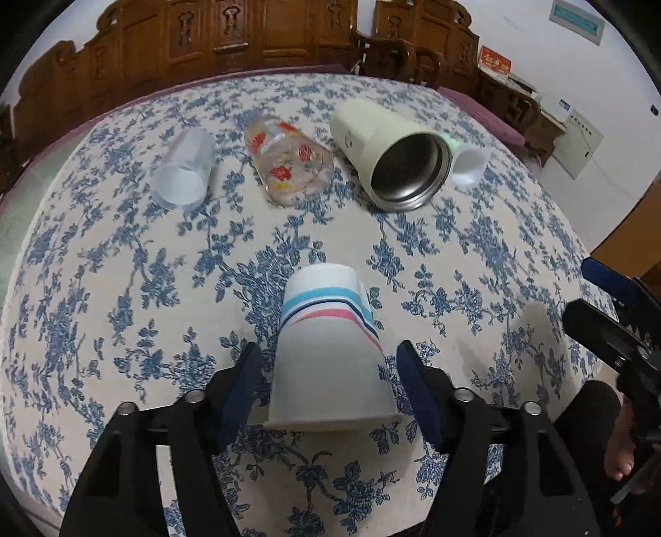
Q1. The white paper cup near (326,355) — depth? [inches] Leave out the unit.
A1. 4.3

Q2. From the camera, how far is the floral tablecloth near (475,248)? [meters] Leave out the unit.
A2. 0.240

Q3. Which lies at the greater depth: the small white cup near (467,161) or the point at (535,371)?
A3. small white cup near (467,161)

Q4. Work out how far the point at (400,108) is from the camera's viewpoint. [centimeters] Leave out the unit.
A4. 42.2

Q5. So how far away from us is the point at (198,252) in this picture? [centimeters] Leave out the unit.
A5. 19.7

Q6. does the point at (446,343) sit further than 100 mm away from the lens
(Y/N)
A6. Y

